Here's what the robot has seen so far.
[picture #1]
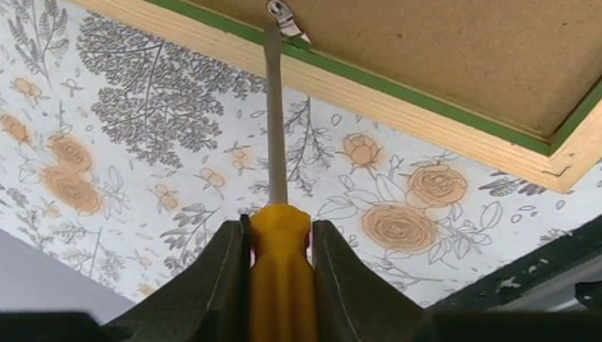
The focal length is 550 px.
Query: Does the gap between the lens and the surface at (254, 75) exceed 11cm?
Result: yes
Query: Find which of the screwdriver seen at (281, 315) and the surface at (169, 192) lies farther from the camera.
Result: the surface at (169, 192)
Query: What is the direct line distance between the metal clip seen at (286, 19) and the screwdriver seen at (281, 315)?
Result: about 13cm
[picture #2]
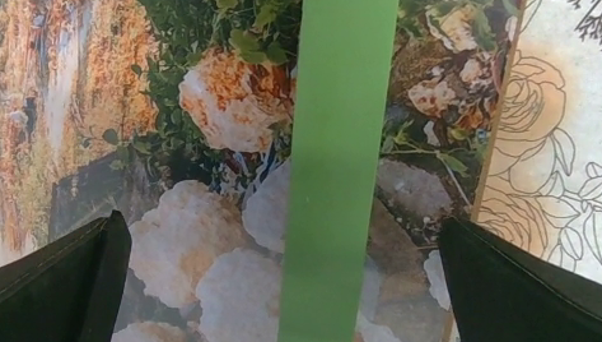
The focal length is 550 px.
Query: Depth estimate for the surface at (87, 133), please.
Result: about 17cm
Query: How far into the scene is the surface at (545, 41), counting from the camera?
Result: about 14cm
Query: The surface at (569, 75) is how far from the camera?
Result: about 14cm
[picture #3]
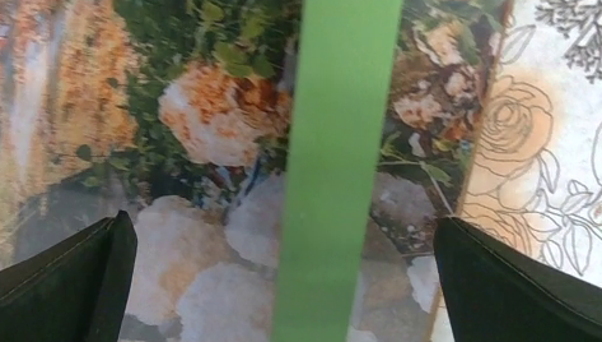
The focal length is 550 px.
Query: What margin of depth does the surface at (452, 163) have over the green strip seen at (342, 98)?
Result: about 3cm
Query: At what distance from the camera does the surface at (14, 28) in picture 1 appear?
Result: about 27cm
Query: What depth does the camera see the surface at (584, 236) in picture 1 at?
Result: about 26cm
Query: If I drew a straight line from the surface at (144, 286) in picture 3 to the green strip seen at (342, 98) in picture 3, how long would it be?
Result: about 9cm
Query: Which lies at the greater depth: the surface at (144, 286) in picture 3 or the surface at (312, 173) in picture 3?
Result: the surface at (144, 286) in picture 3
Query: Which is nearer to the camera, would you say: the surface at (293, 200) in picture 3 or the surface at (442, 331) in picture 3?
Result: the surface at (293, 200) in picture 3
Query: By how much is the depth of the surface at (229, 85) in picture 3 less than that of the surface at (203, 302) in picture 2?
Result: 3cm
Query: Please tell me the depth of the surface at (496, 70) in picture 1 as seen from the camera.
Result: about 20cm
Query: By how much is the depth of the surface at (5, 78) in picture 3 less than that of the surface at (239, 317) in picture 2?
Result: 3cm
